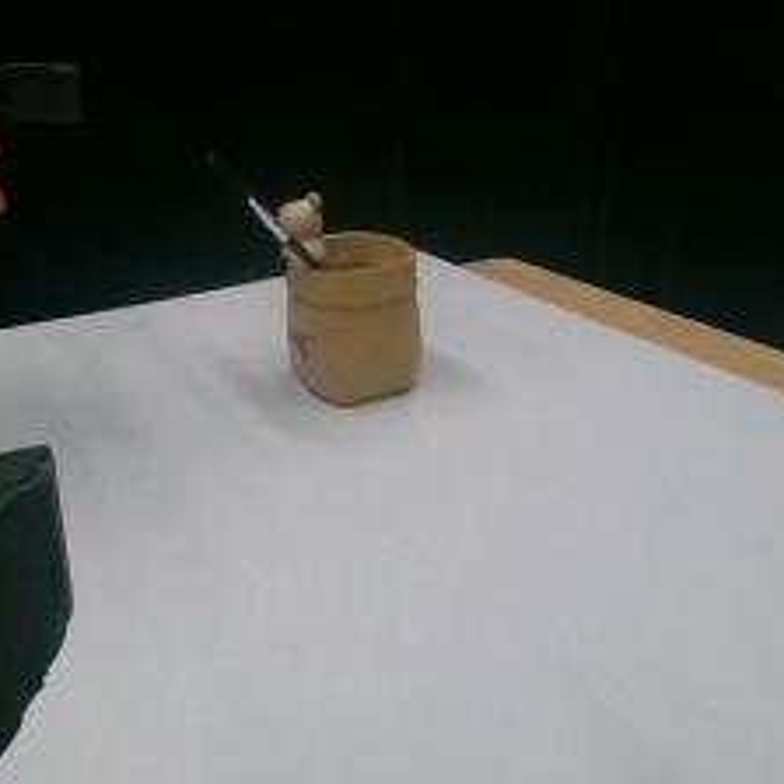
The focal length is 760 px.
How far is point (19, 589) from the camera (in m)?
0.078
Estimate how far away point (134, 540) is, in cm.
31.8
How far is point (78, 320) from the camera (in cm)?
55.9
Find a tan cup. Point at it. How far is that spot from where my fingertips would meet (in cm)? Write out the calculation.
Where the fingertips would meet: at (426, 464), depth ≈ 11.2 cm
Tan cup: at (355, 299), depth ≈ 39.5 cm
Ahead = object depth - fingertip depth = 39.5 - 11.2 = 28.3 cm
Right of the fingertips ≈ -1.4 cm
Down from the fingertips ≈ -6.9 cm
Distance = √(ahead² + right² + down²) = √(28.3² + (-1.4)² + (-6.9)²) = 29.2 cm
